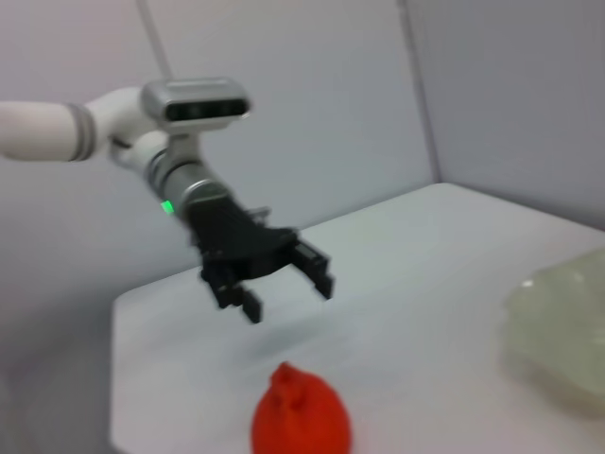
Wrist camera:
What is the distance between the camera and the point at 581,98? Answer in a sentence.
Answer:
The point at 581,98 is at a depth of 678 millimeters.
Could you check which is nearer to the camera, the point at 133,331 or the point at 139,204? Answer in a sentence.
Answer:
Out of the point at 133,331 and the point at 139,204, closest to the camera is the point at 133,331.
Estimate the distance that separates the point at 133,331 and the point at 383,278. Answer in a sentence.
Answer:
The Euclidean distance from the point at 133,331 to the point at 383,278 measures 337 millimeters.
What is the distance between the point at 152,167 and the point at 139,204, measured point to point? Answer in a sentence.
Answer:
The real-world distance between the point at 152,167 and the point at 139,204 is approximately 343 millimeters.
The point at 152,167 or the point at 463,68: which one is farther away from the camera? Answer in a sentence.
Answer:
Of the point at 152,167 and the point at 463,68, the more remote from the camera is the point at 463,68.
Give me the range from the camera to the point at 383,278. Answer in a sentence.
Answer:
The z-distance from the camera to the point at 383,278 is 726 millimeters.
